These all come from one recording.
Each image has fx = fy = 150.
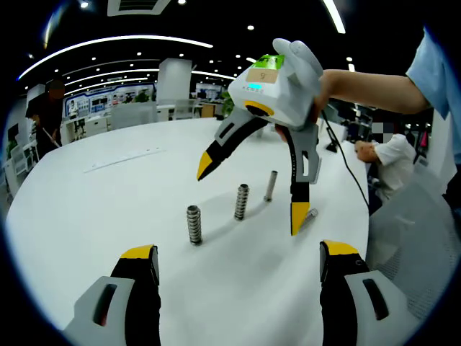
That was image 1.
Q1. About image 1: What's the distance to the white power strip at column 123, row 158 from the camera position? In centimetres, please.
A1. The white power strip at column 123, row 158 has a depth from the camera of 37.5 cm.

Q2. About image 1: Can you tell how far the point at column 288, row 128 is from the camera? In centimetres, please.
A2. The point at column 288, row 128 sits 15.6 cm from the camera.

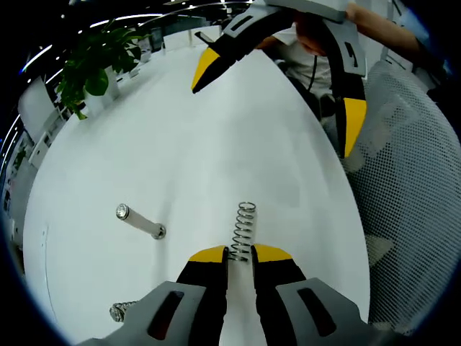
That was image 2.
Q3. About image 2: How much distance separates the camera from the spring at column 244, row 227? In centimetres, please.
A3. Relative to the camera, the spring at column 244, row 227 sits at a depth of 13.4 cm.

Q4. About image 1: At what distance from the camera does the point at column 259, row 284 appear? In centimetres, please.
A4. Seen from the camera, the point at column 259, row 284 lies at a depth of 13.8 cm.

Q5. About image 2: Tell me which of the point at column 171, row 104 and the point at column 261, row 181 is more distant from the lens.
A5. Between the point at column 171, row 104 and the point at column 261, row 181, the one lying at greater depth is the point at column 171, row 104.

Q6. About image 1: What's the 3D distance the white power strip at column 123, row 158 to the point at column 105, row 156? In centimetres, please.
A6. The point at column 105, row 156 lies at a distance from the white power strip at column 123, row 158 of about 9.6 cm.

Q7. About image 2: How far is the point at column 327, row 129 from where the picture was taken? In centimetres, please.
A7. Seen from the camera, the point at column 327, row 129 lies at a depth of 20.7 cm.

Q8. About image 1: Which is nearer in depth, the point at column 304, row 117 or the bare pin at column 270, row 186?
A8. Between the point at column 304, row 117 and the bare pin at column 270, row 186, the one more in the foreground is the point at column 304, row 117.

